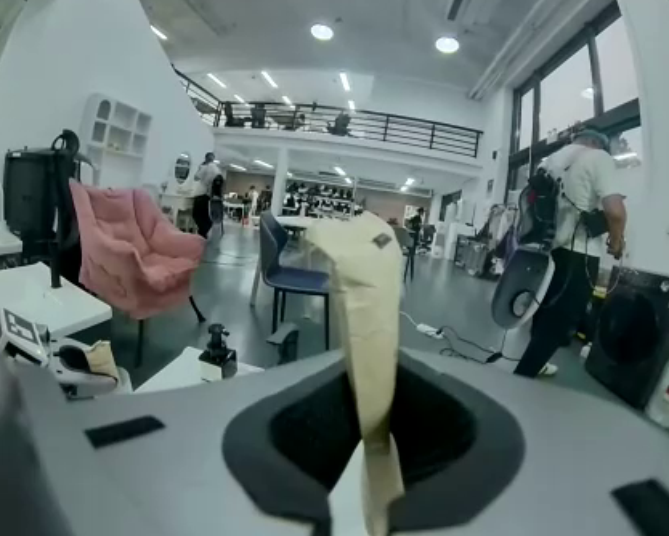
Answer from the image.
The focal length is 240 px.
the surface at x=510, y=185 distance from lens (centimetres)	406
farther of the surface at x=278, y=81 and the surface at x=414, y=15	surface at x=278, y=81
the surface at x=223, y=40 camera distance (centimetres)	493
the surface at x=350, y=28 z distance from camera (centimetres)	407
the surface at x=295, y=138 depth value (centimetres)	571
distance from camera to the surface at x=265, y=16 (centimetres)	406
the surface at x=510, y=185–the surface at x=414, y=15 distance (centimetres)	436
